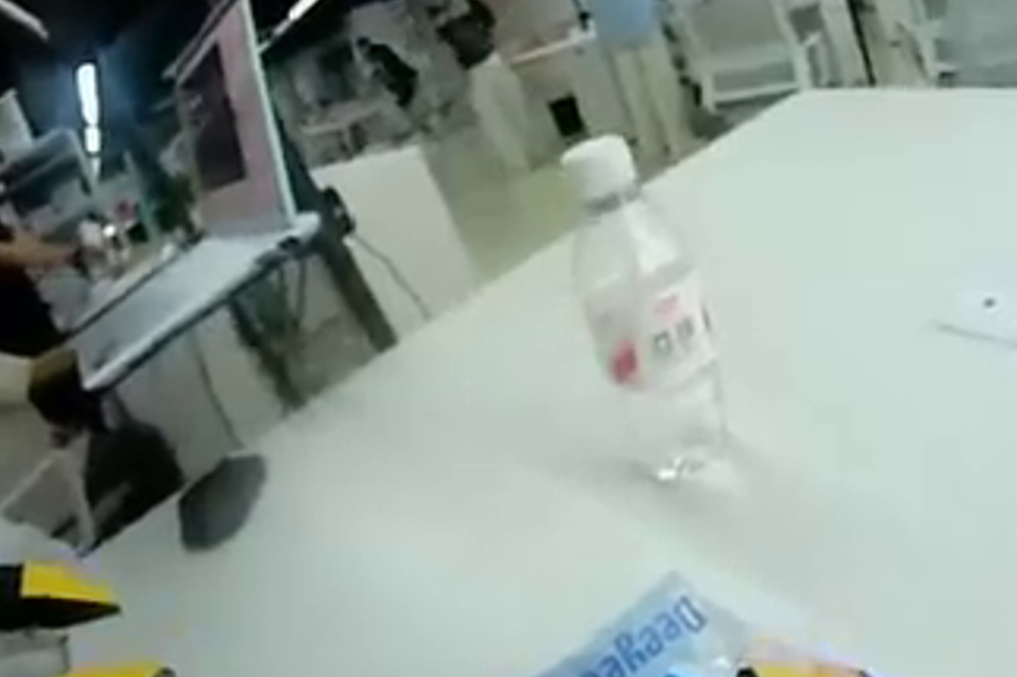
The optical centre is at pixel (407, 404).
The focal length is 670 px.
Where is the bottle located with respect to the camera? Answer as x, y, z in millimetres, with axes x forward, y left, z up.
(280, -83, 50)
